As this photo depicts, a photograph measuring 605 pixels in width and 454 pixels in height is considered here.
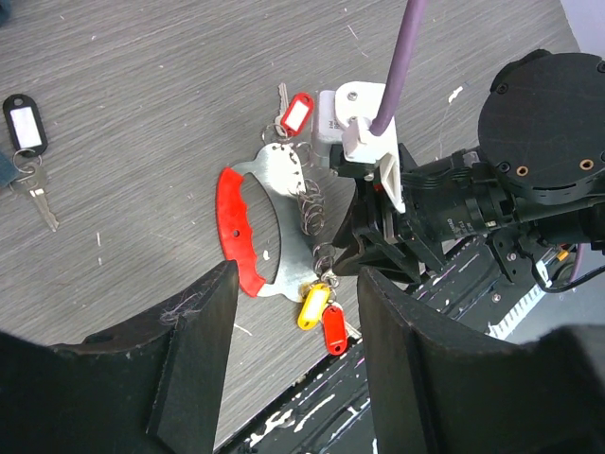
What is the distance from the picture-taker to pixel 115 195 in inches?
11.62

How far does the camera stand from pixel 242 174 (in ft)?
1.106

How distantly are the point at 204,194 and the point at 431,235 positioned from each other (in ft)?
0.623

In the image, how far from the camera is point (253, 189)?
1.118 feet

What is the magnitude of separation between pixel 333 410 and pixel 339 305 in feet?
0.334

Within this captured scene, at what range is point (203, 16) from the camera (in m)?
0.334

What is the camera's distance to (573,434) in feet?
0.119

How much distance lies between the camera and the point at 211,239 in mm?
323

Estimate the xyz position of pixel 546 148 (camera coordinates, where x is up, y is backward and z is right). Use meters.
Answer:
(0.032, -0.152, 0.101)

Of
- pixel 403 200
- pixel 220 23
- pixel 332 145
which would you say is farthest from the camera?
pixel 220 23

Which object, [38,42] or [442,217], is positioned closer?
[442,217]

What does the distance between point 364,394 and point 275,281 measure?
149 mm

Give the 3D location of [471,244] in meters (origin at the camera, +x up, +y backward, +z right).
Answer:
(-0.021, -0.443, 0.202)

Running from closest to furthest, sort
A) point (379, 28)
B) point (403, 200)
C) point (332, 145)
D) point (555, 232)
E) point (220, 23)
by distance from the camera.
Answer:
point (332, 145)
point (403, 200)
point (220, 23)
point (379, 28)
point (555, 232)

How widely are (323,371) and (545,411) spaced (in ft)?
1.108

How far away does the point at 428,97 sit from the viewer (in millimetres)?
432

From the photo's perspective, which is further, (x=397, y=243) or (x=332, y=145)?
(x=397, y=243)

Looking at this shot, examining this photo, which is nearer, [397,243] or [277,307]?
[397,243]

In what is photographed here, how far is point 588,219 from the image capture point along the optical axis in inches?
16.20

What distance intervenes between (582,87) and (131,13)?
328 mm

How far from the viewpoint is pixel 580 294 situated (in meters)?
0.516

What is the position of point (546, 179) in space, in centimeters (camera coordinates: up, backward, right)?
(2.0, -15.2, 10.1)

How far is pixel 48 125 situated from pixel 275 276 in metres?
0.219
